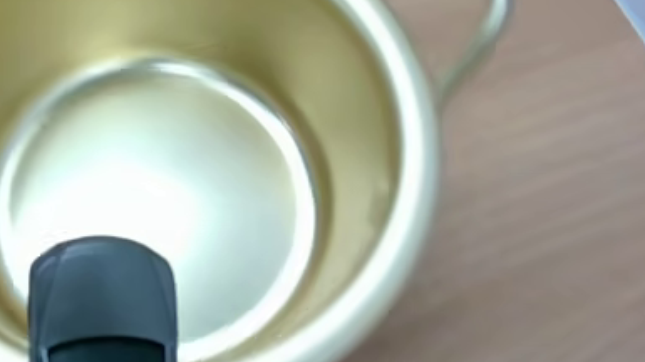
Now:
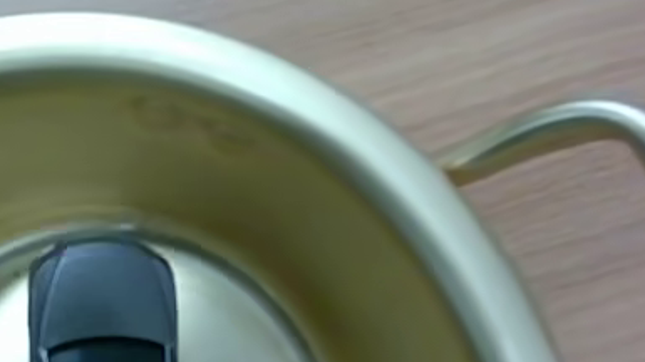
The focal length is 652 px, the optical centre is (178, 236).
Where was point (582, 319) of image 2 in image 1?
[467, 111]
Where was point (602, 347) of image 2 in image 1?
[481, 128]
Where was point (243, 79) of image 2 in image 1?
out of view
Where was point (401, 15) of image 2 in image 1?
out of view
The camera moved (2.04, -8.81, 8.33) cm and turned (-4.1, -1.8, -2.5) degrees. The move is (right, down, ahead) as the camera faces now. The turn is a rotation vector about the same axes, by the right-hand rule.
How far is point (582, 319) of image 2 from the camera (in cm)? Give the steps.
In image 1: (467, 111)
Lens distortion: small
Corrected for the turn = (467, 111) rotated by (4.1, 1.8, 2.5) degrees = (503, 73)
Parallax in y = 73 - 319 = -246 px
Pixels from centre = 73 - 236 = -163 px
Depth = (focal length * move down - pixels from centre * move ahead) / parallax = (652 * (-8.81) - (-163) * 8.33) / (-246) = (-5744.12 - (-1357.79)) / (-246) = -4386.33 / (-246) = 17.8 cm
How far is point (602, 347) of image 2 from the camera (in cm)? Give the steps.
In image 1: (481, 128)
Lens distortion: small
Corrected for the turn = (481, 128) rotated by (4.1, 1.8, 2.5) degrees = (516, 92)
Parallax in y = 92 - 347 = -255 px
Pixels from centre = 92 - 236 = -144 px
Depth = (focal length * move down - pixels from centre * move ahead) / parallax = (652 * (-8.81) - (-144) * 8.33) / (-255) = (-5744.12 - (-1199.52)) / (-255) = -4544.6 / (-255) = 17.8 cm
